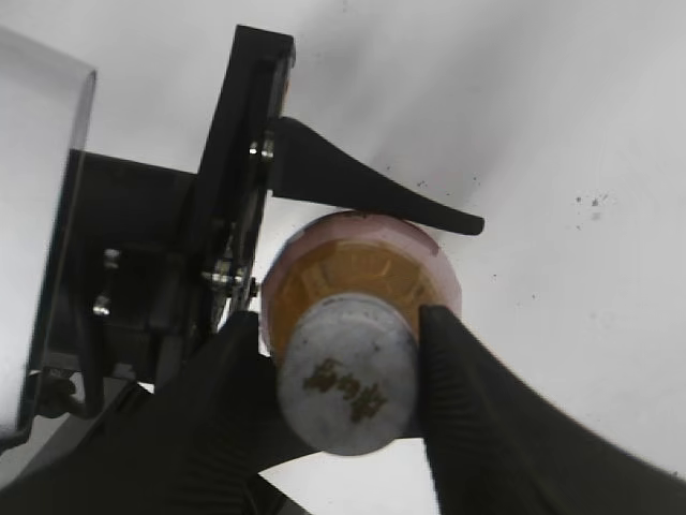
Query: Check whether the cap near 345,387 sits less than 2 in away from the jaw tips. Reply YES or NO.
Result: YES
